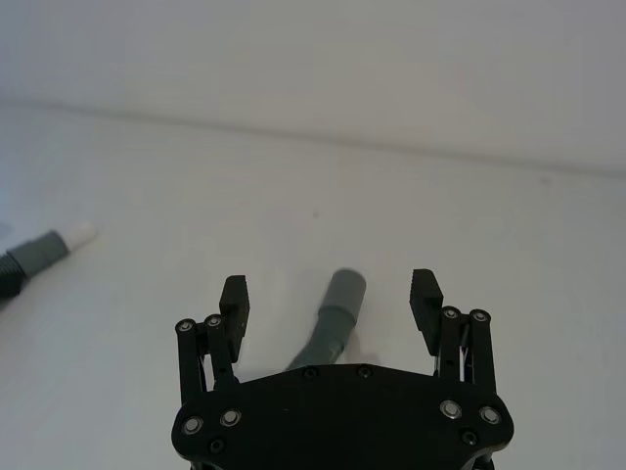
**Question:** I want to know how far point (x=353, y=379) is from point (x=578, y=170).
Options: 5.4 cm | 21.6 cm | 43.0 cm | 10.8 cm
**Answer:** 43.0 cm

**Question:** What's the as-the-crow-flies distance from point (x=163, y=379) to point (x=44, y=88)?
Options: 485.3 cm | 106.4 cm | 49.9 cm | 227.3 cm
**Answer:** 49.9 cm

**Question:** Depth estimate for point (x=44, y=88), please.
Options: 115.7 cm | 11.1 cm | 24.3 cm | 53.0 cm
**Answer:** 53.0 cm

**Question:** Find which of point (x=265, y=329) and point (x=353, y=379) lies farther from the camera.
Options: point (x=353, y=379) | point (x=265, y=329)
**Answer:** point (x=265, y=329)

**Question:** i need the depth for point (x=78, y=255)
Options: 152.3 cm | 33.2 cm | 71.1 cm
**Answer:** 33.2 cm

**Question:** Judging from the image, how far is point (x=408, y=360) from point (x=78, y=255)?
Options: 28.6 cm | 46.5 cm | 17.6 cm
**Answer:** 28.6 cm

